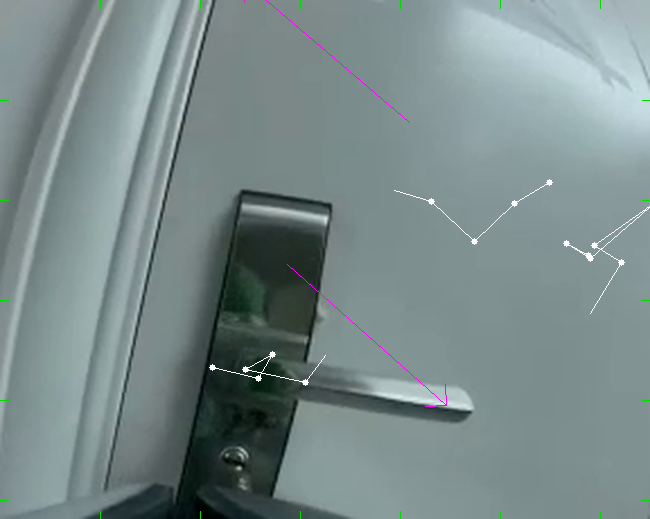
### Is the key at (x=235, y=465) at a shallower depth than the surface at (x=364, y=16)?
yes

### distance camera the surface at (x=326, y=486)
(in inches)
9.5

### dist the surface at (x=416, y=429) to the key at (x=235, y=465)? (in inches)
5.6

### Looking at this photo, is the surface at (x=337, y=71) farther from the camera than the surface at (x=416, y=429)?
yes

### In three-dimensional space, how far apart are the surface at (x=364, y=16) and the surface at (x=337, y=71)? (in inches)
3.2

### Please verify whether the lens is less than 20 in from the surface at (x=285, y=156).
yes

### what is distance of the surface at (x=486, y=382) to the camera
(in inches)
11.1

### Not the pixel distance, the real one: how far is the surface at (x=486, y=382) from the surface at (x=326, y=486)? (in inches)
6.0

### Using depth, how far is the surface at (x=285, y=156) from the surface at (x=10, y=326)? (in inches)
11.0

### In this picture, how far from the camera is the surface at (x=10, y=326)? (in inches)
7.9

